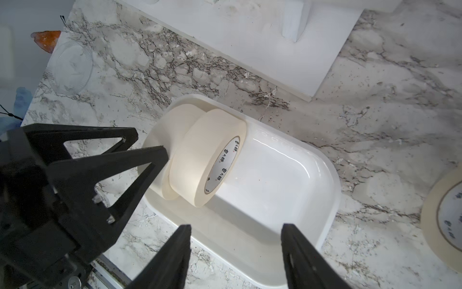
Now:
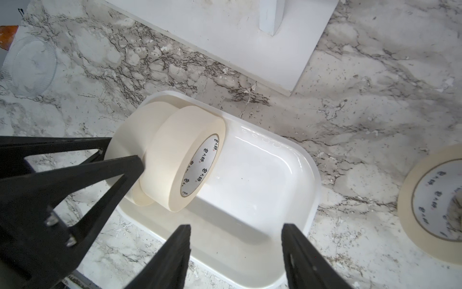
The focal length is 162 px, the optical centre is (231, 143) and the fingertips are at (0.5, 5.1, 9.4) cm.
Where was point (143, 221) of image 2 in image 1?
[166, 214]
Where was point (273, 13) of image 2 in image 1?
[297, 20]
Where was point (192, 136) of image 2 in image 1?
[219, 137]
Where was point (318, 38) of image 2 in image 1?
[342, 44]
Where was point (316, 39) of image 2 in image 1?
[340, 46]
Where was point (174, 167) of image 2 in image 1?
[202, 165]
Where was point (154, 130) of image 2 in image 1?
[184, 131]
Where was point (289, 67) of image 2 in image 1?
[310, 73]
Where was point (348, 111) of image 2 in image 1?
[371, 118]
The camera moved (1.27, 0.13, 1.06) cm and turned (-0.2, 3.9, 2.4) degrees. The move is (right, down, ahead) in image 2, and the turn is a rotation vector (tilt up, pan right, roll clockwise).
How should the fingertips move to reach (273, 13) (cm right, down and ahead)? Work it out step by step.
Match in image 1: (297, 20)
Lens distortion: small
Corrected for the turn = (297, 20) rotated by (0.2, -3.9, -2.4) degrees = (280, 20)
Shift in x = 280 - 273 = 7 px, too small to triangulate
Depth ~ 21.0 cm
Right of the camera ~ 5.4 cm
Down from the camera ~ -15.7 cm
From the fingertips = (right, down, depth) - fingertips = (5.4, -15.7, 21.0) - (0.5, 5.1, 9.4) = (4.9, -20.8, 11.6) cm
Between the fingers? no
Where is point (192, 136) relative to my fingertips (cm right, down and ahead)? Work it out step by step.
Match in image 1: (219, 137)
Lens distortion: small
Corrected for the turn = (219, 137) rotated by (0.2, -3.9, -2.4) degrees = (208, 137)
Shift in x = 208 - 192 = 16 px
Pixels from centre = 208 - 231 = -23 px
Depth = (focal length * move right - pixels from centre * move ahead) / shift = (162 * 1.27 - (-23) * 1.06) / 16 = (205.74 - (-24.38)) / 16 = 230.12 / 16 = 14.4 cm
Right of the camera = (x - centre x) * depth / focal length = (192 - 231) * 14.4 / 162 = -3.5 cm
Down from the camera = (y - centre y) * depth / focal length = (136 - 143) * 14.4 / 162 = -0.6 cm
From the fingertips = (right, down, depth) - fingertips = (-3.5, -0.6, 14.4) - (0.5, 5.1, 9.4) = (-4.0, -5.7, 5.0) cm
Between the fingers? no
